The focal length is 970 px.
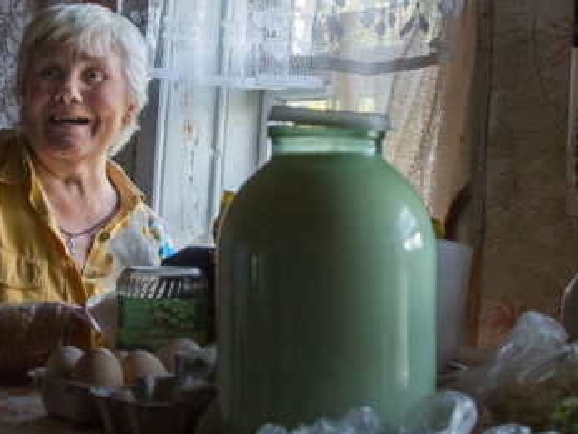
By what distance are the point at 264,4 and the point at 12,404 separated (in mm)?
1224

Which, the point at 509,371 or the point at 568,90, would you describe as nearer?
the point at 509,371

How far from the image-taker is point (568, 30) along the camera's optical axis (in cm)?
157

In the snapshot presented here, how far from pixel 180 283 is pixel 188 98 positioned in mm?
1529

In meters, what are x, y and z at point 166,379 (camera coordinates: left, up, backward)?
(0.08, -0.11, -0.67)

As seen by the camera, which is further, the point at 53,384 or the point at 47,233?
the point at 47,233

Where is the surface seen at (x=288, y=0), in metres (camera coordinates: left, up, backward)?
(0.00, 0.40, -1.80)

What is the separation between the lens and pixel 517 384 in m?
0.72

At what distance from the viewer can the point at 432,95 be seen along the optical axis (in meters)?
1.75

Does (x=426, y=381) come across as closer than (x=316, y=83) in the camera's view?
Yes

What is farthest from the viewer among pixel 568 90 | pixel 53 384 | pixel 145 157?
pixel 145 157

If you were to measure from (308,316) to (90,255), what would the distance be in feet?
3.95

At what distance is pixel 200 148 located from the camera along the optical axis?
2.38 m

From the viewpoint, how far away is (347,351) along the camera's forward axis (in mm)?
542

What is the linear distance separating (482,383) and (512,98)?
0.98 m

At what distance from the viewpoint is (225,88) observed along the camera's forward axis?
93.3 inches

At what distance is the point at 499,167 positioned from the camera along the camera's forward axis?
1.67 metres

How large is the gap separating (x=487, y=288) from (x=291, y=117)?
3.88 feet

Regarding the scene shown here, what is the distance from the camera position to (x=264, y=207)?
0.55 meters

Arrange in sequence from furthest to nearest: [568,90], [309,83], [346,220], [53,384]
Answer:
1. [309,83]
2. [568,90]
3. [53,384]
4. [346,220]

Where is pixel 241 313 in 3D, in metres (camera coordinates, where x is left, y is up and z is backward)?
(0.03, -0.05, -0.55)

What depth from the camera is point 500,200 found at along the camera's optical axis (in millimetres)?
1669

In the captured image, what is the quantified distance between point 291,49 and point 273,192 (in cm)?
129
